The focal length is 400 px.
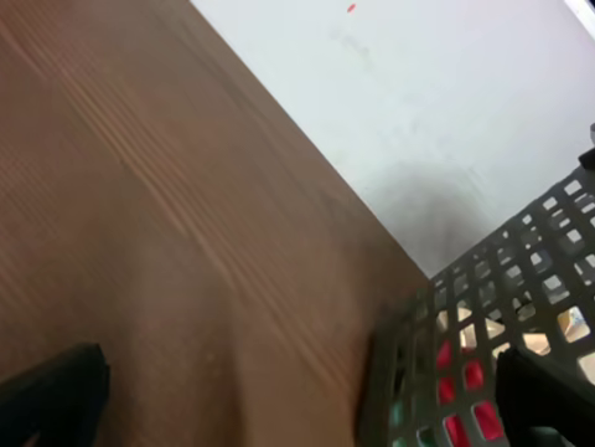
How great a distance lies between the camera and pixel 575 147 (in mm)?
527

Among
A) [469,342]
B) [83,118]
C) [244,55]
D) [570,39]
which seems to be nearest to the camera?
[469,342]

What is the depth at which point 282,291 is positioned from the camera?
37.4 cm

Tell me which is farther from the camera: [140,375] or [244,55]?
[244,55]

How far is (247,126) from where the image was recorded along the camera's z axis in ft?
1.679

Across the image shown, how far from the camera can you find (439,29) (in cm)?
52.4

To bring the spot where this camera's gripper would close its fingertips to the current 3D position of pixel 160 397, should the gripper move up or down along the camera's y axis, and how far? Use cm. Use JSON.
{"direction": "down", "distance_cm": 6.9}

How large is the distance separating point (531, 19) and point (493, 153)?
0.556 ft

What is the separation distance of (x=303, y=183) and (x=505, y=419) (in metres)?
0.454

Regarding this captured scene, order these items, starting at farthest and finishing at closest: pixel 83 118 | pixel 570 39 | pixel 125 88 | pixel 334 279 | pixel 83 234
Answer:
pixel 570 39
pixel 334 279
pixel 125 88
pixel 83 118
pixel 83 234

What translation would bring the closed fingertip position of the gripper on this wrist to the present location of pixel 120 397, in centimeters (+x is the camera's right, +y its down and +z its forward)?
(-9.8, 6.2, 12.6)

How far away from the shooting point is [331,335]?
1.280 feet

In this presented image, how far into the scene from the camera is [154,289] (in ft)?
0.908

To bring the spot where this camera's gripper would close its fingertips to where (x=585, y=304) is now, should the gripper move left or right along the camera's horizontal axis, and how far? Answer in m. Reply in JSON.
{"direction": "right", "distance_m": 0.168}

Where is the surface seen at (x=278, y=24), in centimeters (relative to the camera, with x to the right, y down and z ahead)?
(-2.8, -29.0, 58.6)

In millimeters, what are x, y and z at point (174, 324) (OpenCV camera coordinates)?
(-84, 68, 273)

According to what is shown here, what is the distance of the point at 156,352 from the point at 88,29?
1.062 feet

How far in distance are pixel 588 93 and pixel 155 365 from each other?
578 mm

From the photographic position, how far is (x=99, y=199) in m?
0.288

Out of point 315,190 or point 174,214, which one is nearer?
point 174,214

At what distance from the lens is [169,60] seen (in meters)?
0.466

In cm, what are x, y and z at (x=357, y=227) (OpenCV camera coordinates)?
(8.6, 0.6, 57.5)

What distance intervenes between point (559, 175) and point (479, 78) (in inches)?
6.84

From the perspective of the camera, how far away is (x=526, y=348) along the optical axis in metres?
0.244

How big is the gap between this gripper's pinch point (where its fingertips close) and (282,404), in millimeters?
227

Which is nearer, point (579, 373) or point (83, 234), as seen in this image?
point (579, 373)

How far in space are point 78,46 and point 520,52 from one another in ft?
1.661
